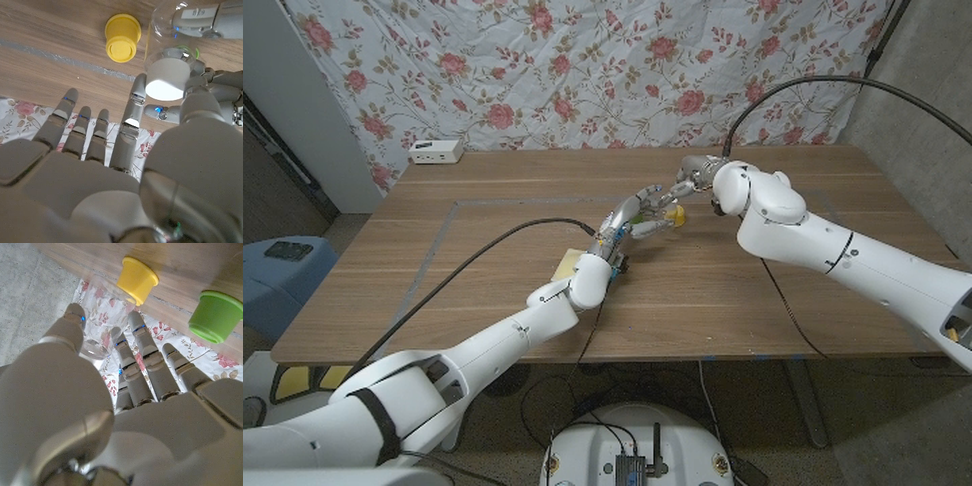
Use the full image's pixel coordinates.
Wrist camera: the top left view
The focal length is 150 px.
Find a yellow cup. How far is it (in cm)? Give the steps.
Location: (122, 38)
Opposite edges: (106, 38), (139, 38)
Apparent size = 139 − 106 = 33 px
Physical size ≈ 4.8 cm
Distance from the camera = focal length × physical size ÷ apparent size = 150 × 4.8 ÷ 33 = 21.8 cm
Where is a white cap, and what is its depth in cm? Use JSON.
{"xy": [166, 80], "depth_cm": 12.8}
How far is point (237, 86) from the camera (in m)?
0.15
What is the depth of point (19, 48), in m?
0.28
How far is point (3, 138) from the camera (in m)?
0.47
